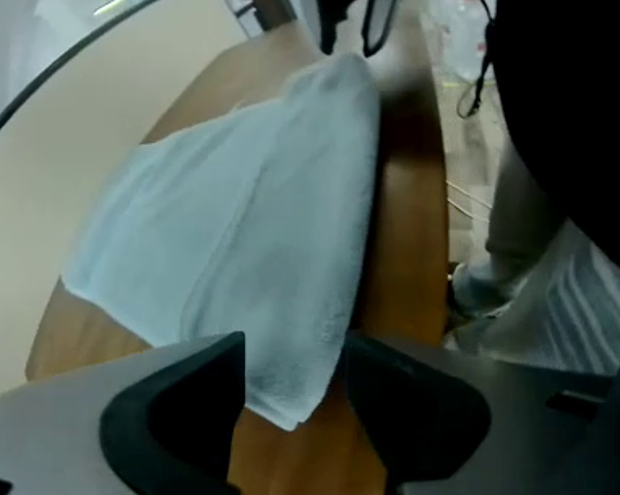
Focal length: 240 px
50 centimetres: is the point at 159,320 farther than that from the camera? No
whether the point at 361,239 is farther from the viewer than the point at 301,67 No
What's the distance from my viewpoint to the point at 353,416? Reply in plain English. Along the camera's viewing axis, the point at 353,416 is 11.7 centimetres out.
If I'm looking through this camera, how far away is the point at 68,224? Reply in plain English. In this image, the depth of the point at 68,224 is roughly 35.2 centimetres.
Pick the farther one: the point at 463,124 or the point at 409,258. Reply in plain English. Of the pair the point at 463,124 and the point at 409,258, the one farther out is the point at 463,124.
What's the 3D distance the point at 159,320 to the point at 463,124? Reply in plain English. The actual distance between the point at 159,320 and the point at 463,124 is close to 135.5 centimetres.
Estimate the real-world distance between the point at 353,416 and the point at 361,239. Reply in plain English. In the real scene, the point at 353,416 and the point at 361,239 are separated by 9.9 centimetres, point to point.
